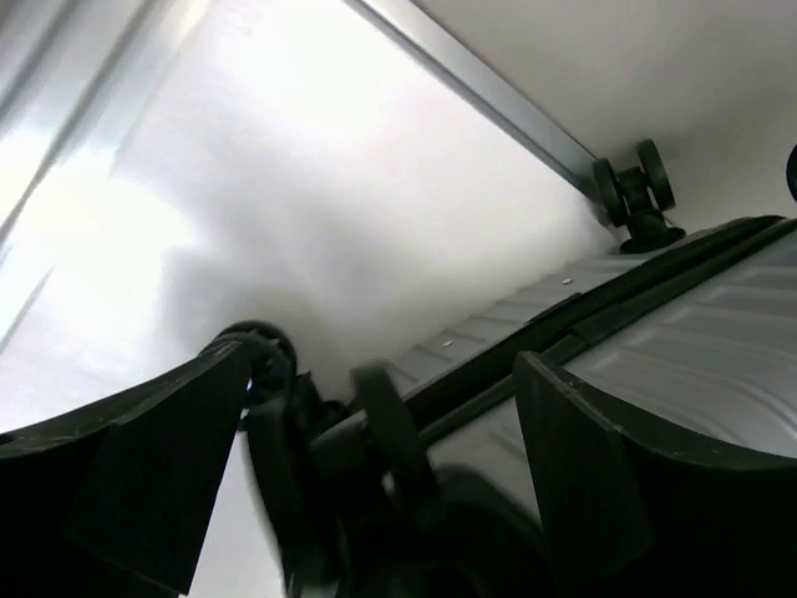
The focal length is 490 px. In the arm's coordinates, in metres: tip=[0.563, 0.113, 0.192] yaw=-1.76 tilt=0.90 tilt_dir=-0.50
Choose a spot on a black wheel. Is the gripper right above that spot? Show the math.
Black wheel: at (387, 430)
Spot straight below the gripper: (294, 319)
Offset right in the image ≈ 0.002 m
Offset up in the image ≈ -0.022 m
Image right, in the arm's axes = (cos(yaw), sin(yaw)) = (cos(-1.76), sin(-1.76)) = (-0.188, -0.982)
Image up, in the arm's axes = (-sin(yaw), cos(yaw)) = (0.982, -0.188)
Move = offset right × image right + offset up × image up = 0.002 × (-0.188, -0.982) + (-0.022) × (0.982, -0.188) = (-0.022, 0.002) m
Target = tip + move = (0.563, 0.113) + (-0.022, 0.002) = (0.541, 0.115) m
Length of the move = √((-0.022)² + 0.002²) = 0.022 m
Lined up (within 0.02 m)? 0.022 ≥ 0.02, so no
